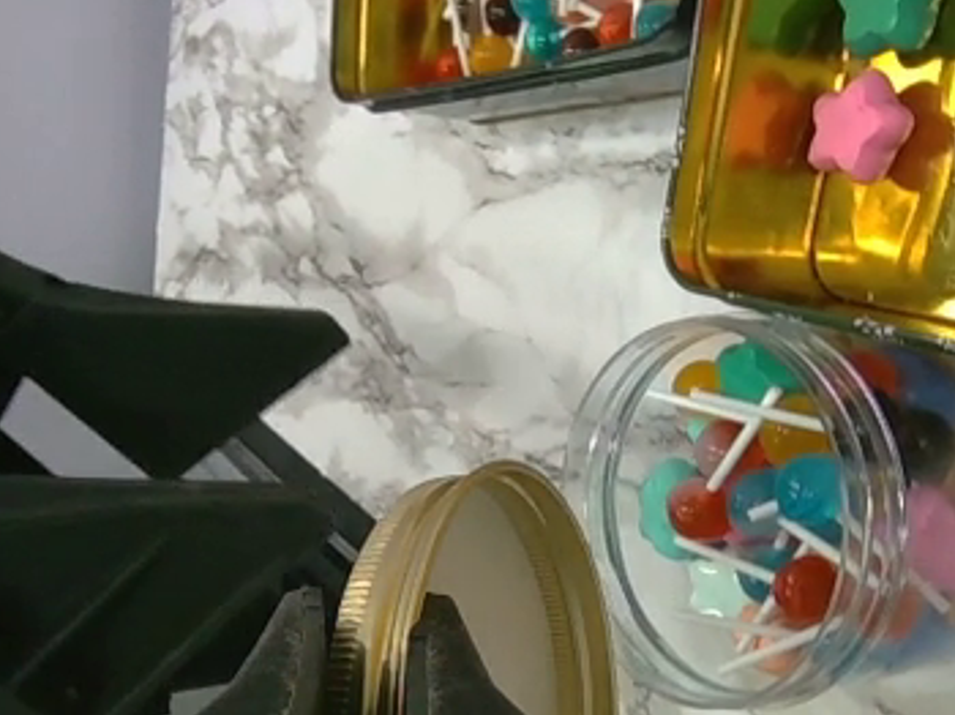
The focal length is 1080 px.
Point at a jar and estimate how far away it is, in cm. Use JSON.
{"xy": [806, 503], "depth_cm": 21.2}
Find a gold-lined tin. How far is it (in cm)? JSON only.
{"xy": [934, 255], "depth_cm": 23.5}
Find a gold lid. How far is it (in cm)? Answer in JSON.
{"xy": [489, 536], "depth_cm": 16.6}
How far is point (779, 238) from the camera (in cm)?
25.5
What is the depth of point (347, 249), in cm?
47.7
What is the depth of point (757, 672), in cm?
22.2
